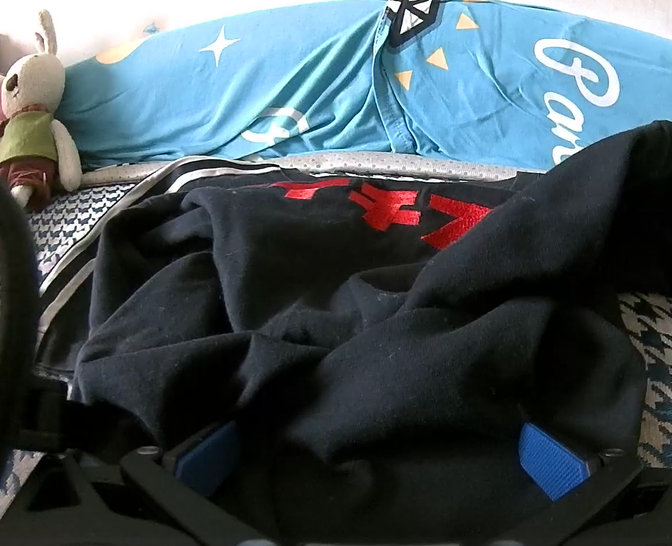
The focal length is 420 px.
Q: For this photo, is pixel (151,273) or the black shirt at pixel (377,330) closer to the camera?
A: the black shirt at pixel (377,330)
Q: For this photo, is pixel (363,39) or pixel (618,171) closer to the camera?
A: pixel (618,171)
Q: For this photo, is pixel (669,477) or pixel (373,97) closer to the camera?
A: pixel (669,477)
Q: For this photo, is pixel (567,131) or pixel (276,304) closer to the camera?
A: pixel (276,304)
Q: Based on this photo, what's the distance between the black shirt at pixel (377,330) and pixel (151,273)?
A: around 13.3 cm
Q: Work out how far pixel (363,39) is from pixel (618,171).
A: around 30.5 cm
